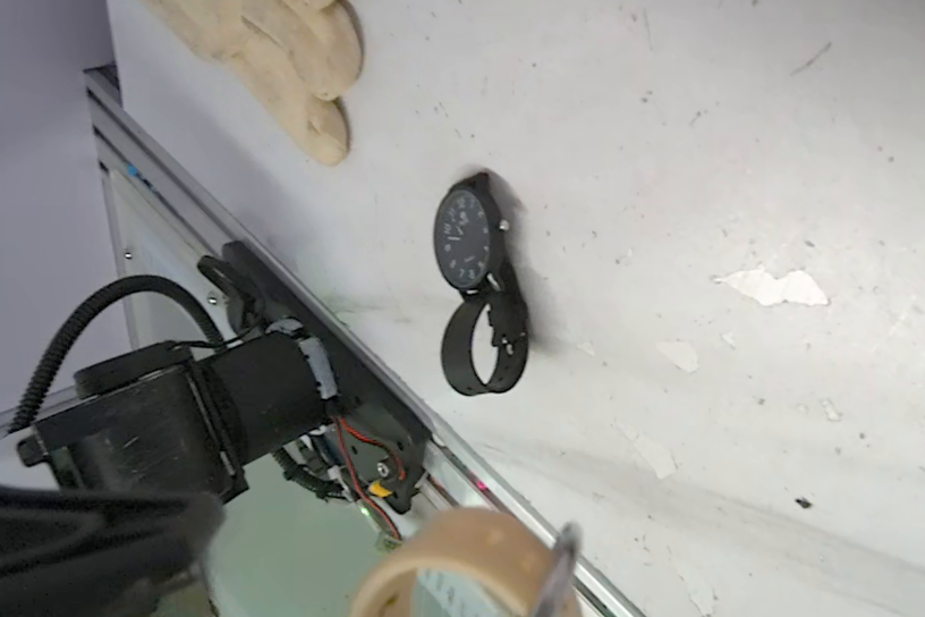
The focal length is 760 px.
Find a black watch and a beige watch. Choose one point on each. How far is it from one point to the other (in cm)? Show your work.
Black watch: pixel (467, 222), depth ≈ 31.4 cm
Beige watch: pixel (475, 543), depth ≈ 9.6 cm
Offset across the image ≈ 8.0 cm
Depth offset = 31.4 − 9.6 = 21.8 cm
Straight-line distance = √(offset across the image² + depth offset²) = √(8.0² + 21.8²) = 23.2 cm
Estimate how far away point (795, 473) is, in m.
0.260
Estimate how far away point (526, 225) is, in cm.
30.7
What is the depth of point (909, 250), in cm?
20.8
